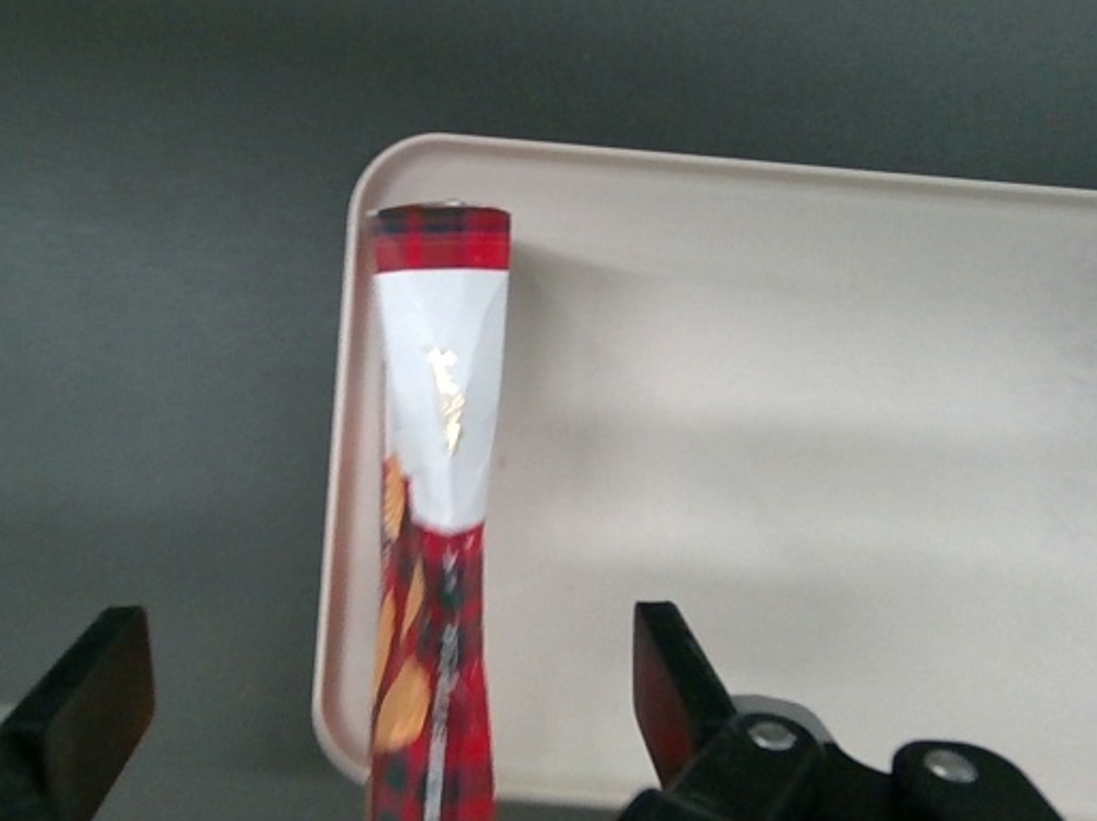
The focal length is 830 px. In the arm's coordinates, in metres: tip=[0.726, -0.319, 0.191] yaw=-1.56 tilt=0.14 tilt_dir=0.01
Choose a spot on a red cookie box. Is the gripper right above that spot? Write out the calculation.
Red cookie box: pixel (441, 465)
Spot straight below the gripper: (403, 523)
Gap right in the image ~ 0.011 m
Gap up in the image ~ 0.017 m
Image right, in the arm's axes = (cos(yaw), sin(yaw)) = (cos(-1.56), sin(-1.56)) = (0.011, -1.000)
Image up, in the arm's axes = (-sin(yaw), cos(yaw)) = (1.000, 0.011)
Move = gap right * image right + gap up * image up = 0.011 * (0.011, -1.000) + 0.017 * (1.000, 0.011) = (0.017, -0.011) m
Target = tip + move = (0.726, -0.319) + (0.017, -0.011) = (0.743, -0.330) m
Distance to move = sqrt(0.017**2 + (-0.011)**2) = 0.02025 m
Lined up (within 0.02 m)? 0.02025 >= 0.02, so no
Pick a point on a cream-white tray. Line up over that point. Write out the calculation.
Cream-white tray: pixel (783, 465)
Spot straight below the gripper: (403, 523)
Gap right in the image ~ 0.151 m
Gap up in the image ~ -0.002 m
Image right, in the arm's axes = (cos(yaw), sin(yaw)) = (cos(-1.56), sin(-1.56)) = (0.011, -1.000)
Image up, in the arm's axes = (-sin(yaw), cos(yaw)) = (1.000, 0.011)
Move = gap right * image right + gap up * image up = 0.151 * (0.011, -1.000) + (-0.002) * (1.000, 0.011) = (0.000, -0.151) m
Target = tip + move = (0.726, -0.319) + (0.000, -0.151) = (0.726, -0.470) m
Distance to move = sqrt(0.000**2 + (-0.151)**2) = 0.151 m
Lined up before the move (within 0.02 m)? 0.151 >= 0.02, so no
